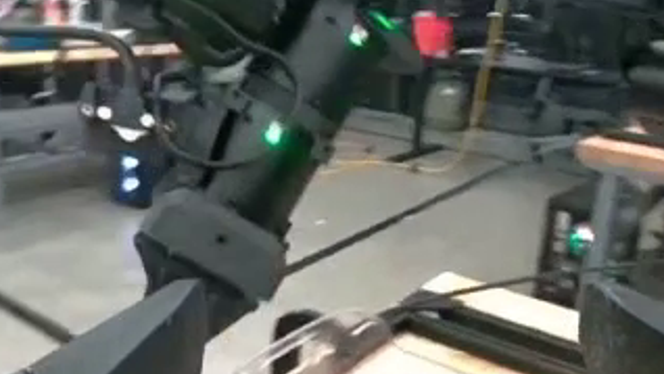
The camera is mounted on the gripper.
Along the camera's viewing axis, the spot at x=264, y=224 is 322 mm out.
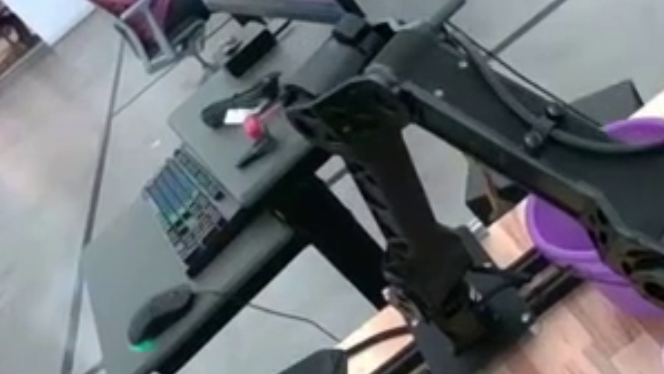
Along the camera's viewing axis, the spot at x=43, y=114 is 6006 mm out.
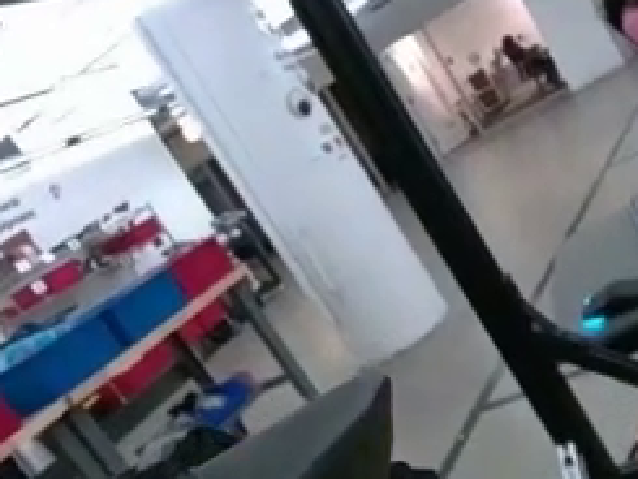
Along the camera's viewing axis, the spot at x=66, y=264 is 5369 mm out.
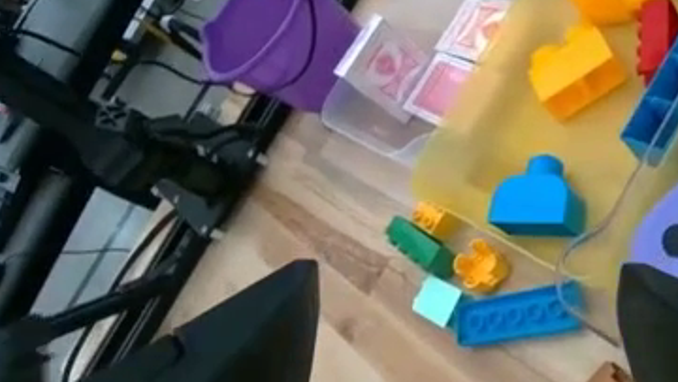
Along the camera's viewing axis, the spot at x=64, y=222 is 1098 mm out.
